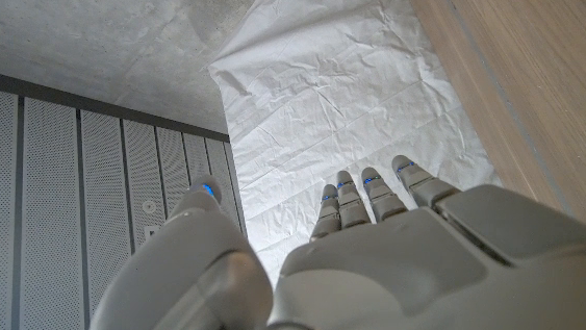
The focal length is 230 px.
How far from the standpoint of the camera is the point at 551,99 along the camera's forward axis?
10.03 inches

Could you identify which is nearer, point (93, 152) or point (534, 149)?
point (534, 149)

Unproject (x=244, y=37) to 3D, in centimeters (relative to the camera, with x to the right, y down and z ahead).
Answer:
(-23.1, -55.5, 110.9)

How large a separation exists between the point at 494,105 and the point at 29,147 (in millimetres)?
1683

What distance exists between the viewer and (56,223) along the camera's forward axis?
1041mm

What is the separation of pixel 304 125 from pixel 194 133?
1317 millimetres

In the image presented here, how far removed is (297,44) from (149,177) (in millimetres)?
1169

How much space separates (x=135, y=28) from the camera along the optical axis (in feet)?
3.538

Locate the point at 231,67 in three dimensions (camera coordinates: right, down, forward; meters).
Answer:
(-0.296, -0.435, 1.128)

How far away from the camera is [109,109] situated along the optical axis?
1.414 metres

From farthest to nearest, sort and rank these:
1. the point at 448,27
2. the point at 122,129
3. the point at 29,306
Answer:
the point at 122,129
the point at 29,306
the point at 448,27

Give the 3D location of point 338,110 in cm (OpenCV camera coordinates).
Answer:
(15.9, -17.1, 79.3)

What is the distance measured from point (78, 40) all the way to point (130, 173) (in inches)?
25.25

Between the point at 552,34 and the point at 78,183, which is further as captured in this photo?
the point at 78,183

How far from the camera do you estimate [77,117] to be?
1262 mm

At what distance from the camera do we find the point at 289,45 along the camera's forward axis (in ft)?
3.084

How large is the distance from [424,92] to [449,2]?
10.67 inches

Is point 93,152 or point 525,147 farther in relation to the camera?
point 93,152

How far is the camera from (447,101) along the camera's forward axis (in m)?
0.631

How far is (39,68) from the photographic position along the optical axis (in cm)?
109.9

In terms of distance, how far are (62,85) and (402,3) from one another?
1604 millimetres

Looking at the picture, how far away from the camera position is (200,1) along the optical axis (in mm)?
1053

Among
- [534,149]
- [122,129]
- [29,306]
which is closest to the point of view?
[534,149]
